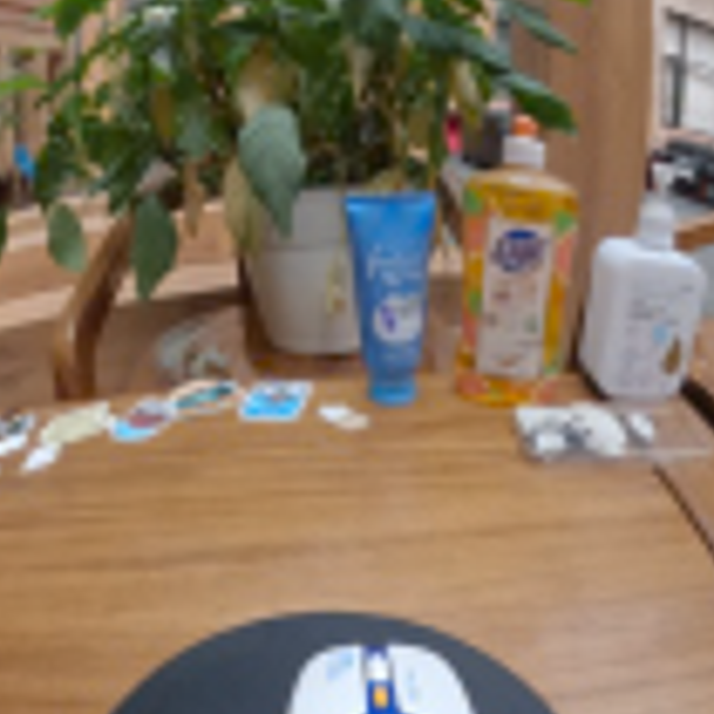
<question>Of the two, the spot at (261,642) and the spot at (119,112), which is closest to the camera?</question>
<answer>The spot at (261,642).</answer>
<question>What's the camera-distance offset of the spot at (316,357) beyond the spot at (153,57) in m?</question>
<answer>0.230 m.</answer>
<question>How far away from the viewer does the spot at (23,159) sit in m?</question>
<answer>5.730 m.</answer>
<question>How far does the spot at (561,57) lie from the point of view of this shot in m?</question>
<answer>1.318 m.</answer>
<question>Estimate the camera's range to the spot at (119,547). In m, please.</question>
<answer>0.319 m.</answer>
